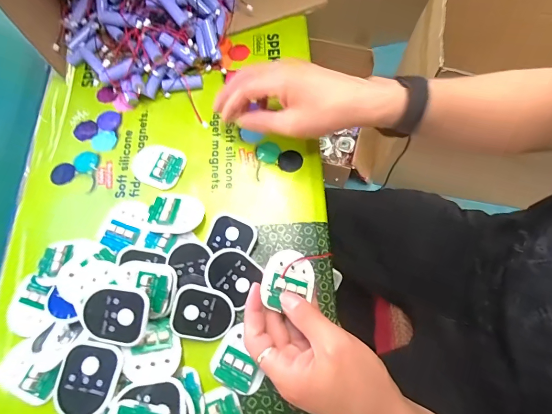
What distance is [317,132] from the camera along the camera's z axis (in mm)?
308

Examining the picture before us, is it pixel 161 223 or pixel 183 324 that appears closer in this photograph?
pixel 183 324

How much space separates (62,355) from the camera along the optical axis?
28.1 centimetres

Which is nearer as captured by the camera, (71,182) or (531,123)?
(531,123)

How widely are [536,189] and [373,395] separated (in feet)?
3.79

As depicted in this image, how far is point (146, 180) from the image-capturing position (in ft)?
1.20

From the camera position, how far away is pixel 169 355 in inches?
11.50

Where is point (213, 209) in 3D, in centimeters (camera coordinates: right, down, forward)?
(-6.9, 0.3, 35.5)

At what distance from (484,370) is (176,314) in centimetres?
37.0

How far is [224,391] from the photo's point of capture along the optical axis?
0.29 metres

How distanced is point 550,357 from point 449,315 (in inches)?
4.26

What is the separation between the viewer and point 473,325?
0.40 meters

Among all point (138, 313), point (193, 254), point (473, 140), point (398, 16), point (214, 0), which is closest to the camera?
point (138, 313)

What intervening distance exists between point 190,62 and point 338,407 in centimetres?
40.2

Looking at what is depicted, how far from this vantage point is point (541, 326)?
0.34 m

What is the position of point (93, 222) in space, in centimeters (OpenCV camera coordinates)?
(-19.9, 1.6, 35.3)

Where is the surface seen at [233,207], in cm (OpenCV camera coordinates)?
(-4.7, 0.1, 35.7)

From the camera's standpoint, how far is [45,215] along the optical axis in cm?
35.6

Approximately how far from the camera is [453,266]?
44.6 centimetres

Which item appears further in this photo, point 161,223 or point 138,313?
point 161,223

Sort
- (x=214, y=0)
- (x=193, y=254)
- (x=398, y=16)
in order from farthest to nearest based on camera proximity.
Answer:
(x=398, y=16), (x=214, y=0), (x=193, y=254)

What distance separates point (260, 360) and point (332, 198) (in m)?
0.34

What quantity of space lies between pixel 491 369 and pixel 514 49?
931mm
